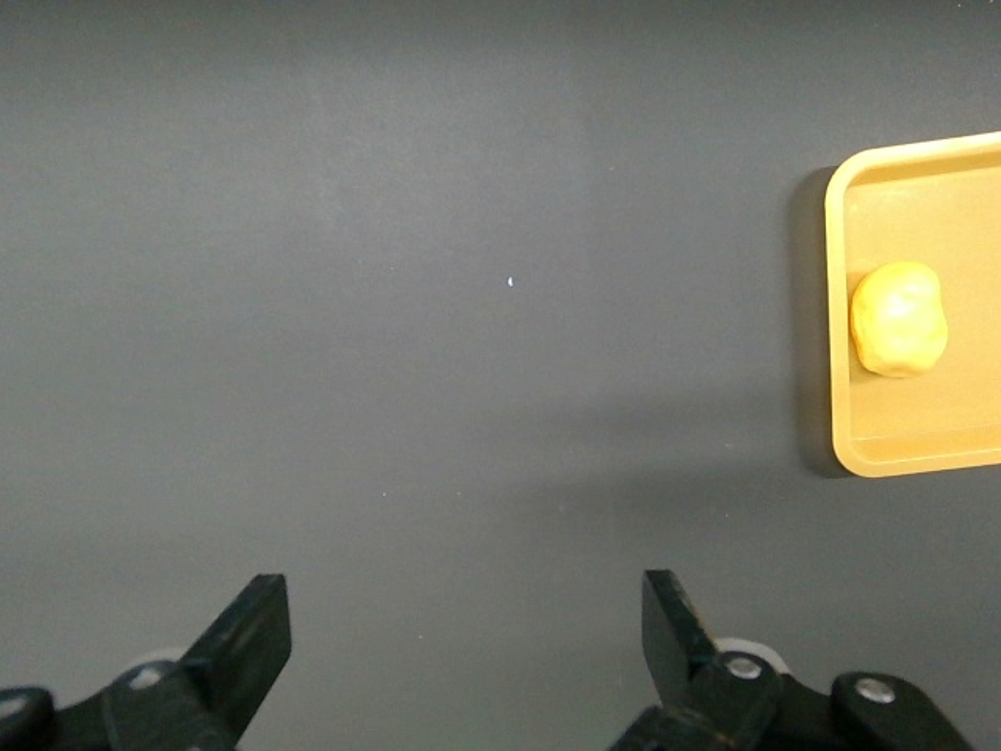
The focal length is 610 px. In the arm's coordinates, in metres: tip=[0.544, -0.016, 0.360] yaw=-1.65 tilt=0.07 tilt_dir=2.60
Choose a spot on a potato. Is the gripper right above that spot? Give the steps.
Potato: at (898, 316)
Spot straight below the gripper: (507, 390)
Offset right in the picture ≈ 0.296 m
Offset up in the picture ≈ 0.061 m
Picture right, in the arm's axes = (cos(yaw), sin(yaw)) = (cos(-1.65), sin(-1.65)) = (-0.079, -0.997)
Picture up, in the arm's axes = (-sin(yaw), cos(yaw)) = (0.997, -0.079)
Move = offset right × picture right + offset up × picture up = 0.296 × (-0.079, -0.997) + 0.061 × (0.997, -0.079) = (0.037, -0.300) m
Target = tip + move = (0.544, -0.016) + (0.037, -0.300) = (0.581, -0.316) m
Distance to move = √(0.037² + (-0.300)²) = 0.302 m
Lined up (within 0.02 m)? 0.302 ≥ 0.02, so no
